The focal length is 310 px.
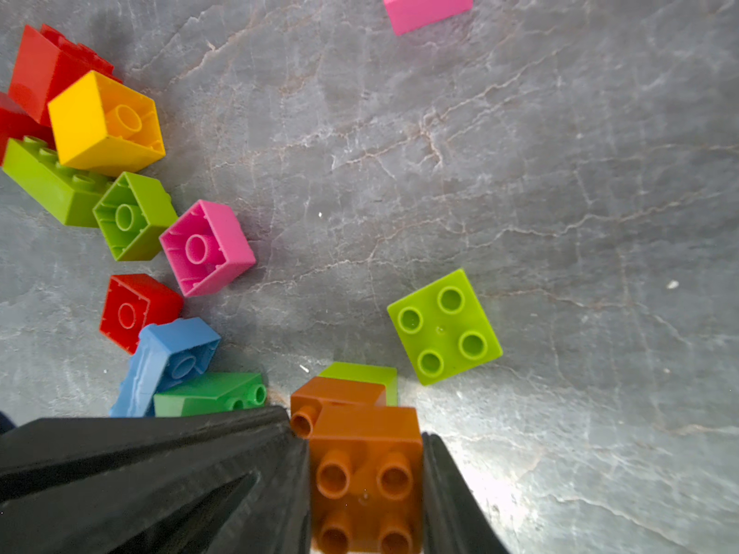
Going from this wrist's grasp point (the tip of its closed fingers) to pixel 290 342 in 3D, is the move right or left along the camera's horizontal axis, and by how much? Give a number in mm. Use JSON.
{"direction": "left", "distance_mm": 39}

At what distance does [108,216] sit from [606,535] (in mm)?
267

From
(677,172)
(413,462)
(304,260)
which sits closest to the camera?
(413,462)

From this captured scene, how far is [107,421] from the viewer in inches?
3.84

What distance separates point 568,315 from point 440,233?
0.184ft

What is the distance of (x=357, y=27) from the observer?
138 mm

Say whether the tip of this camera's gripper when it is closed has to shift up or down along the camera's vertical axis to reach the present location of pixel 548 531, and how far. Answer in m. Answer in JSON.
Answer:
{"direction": "down", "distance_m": 0.044}

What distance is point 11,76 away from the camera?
0.22 metres

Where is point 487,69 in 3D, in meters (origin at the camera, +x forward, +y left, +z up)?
(0.123, -0.046, 0.076)

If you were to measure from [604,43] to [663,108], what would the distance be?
29 mm

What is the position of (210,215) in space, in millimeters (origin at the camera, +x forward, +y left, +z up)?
(140, 73, 26)

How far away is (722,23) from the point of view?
0.332ft

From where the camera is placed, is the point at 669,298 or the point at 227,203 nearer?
the point at 669,298

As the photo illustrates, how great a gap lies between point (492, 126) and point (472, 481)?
0.451ft

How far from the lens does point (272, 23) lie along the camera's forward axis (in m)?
0.15

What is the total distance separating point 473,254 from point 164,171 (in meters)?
0.18

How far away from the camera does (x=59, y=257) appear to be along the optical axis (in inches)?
8.35

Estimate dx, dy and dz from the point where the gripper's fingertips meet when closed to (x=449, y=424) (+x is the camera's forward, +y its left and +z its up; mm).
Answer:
(39, -35, -9)

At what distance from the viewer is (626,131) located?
0.362ft

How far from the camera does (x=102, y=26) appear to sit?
0.19 meters

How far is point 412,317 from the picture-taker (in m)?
0.12

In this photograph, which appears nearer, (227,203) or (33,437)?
(33,437)

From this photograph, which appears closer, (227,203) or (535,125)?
(535,125)

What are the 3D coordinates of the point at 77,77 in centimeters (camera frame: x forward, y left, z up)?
(16.6, 16.0, 10.2)

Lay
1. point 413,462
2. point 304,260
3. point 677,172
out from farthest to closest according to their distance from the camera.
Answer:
point 304,260 > point 677,172 > point 413,462

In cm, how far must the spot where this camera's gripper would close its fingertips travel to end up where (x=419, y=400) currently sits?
4.9

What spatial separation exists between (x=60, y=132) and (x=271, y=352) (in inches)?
6.01
